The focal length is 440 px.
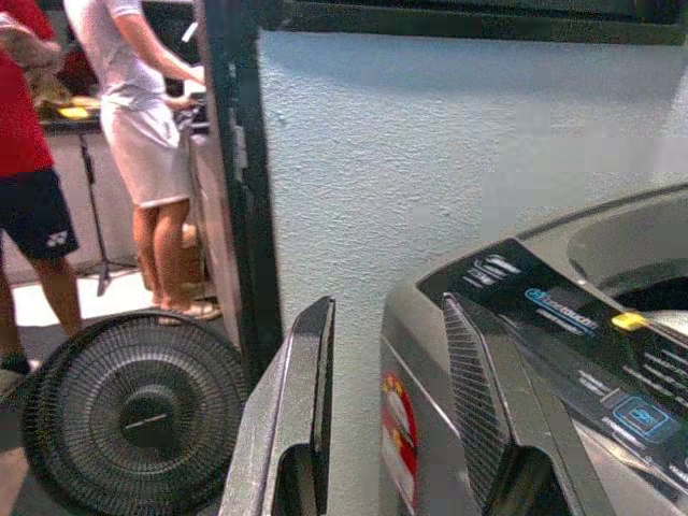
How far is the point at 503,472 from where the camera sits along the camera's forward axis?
2.79 inches

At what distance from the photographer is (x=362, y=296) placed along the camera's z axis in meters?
0.51

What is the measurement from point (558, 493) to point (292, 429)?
0.04 m

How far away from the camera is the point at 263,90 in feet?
1.28

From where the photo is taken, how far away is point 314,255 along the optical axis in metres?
0.47

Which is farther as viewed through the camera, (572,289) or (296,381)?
(572,289)

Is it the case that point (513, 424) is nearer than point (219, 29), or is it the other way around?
point (513, 424)

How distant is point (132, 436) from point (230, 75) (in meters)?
0.60

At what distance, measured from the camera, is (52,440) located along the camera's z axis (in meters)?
0.65

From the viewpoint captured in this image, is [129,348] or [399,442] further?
[129,348]

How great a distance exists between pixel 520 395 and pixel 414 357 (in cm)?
21.9

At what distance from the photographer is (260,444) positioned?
6.8cm

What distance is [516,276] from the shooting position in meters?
0.30

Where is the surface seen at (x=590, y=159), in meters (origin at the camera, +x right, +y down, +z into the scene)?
(0.336, -0.131, 0.583)

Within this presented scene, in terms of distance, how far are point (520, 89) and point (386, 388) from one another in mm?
378

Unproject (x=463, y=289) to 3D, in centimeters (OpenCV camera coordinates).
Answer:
(8.2, 2.3, 29.2)

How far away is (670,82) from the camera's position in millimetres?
590

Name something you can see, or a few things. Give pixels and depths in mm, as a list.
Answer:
- control panel (581, 323): 247 mm
